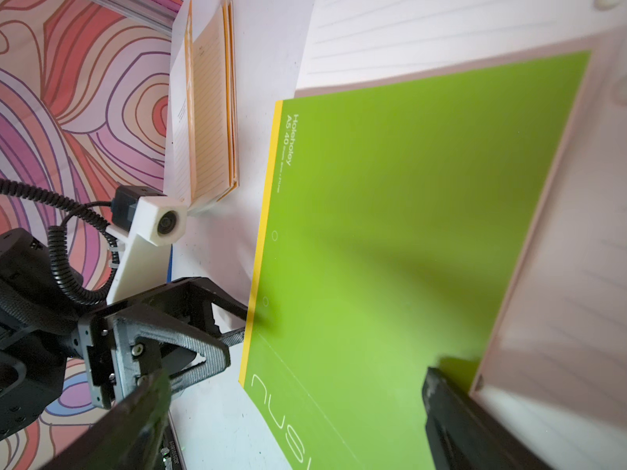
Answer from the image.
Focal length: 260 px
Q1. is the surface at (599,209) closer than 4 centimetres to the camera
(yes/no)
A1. no

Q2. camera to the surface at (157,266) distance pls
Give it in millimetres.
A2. 226 millimetres

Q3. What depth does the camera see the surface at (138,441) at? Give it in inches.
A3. 3.0 inches

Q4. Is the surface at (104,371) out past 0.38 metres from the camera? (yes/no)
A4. no

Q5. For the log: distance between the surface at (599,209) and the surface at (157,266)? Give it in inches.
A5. 10.4 inches

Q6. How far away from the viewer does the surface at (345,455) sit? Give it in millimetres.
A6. 140 millimetres

